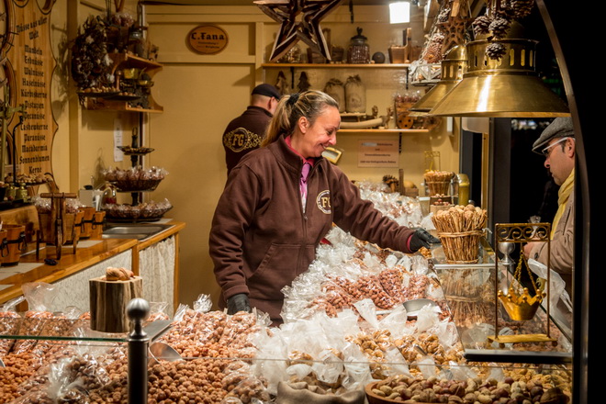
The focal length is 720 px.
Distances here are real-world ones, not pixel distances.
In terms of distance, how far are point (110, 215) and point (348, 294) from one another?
3.50 metres

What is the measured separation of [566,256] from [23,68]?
143 inches

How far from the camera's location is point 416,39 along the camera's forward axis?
7.30 m

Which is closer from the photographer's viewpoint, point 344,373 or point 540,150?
point 344,373

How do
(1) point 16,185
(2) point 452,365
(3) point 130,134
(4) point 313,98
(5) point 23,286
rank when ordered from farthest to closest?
1. (3) point 130,134
2. (1) point 16,185
3. (4) point 313,98
4. (5) point 23,286
5. (2) point 452,365

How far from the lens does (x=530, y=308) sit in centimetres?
181

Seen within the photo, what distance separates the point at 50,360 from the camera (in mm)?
1874

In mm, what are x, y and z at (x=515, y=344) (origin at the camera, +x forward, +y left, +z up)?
(1651, -489, -328)

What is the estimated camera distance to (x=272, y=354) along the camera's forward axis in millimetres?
1886

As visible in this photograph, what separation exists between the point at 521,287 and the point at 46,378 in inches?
50.2

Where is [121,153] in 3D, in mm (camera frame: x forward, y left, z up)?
(6887, 1738, 462)

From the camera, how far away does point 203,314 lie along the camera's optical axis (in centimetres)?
232

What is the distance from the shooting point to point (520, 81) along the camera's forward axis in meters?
1.91

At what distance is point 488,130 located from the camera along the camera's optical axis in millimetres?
4875

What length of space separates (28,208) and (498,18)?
3.51 metres

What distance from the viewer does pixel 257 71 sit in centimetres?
734

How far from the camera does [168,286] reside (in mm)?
6023

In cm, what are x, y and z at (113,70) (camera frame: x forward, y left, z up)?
(570, 150, 105)

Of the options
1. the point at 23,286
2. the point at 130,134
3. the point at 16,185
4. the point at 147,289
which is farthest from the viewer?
the point at 130,134

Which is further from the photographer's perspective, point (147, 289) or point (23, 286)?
point (147, 289)

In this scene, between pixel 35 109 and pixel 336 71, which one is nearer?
pixel 35 109

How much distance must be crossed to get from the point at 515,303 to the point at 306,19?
9.38 ft

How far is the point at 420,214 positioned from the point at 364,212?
52.4 inches
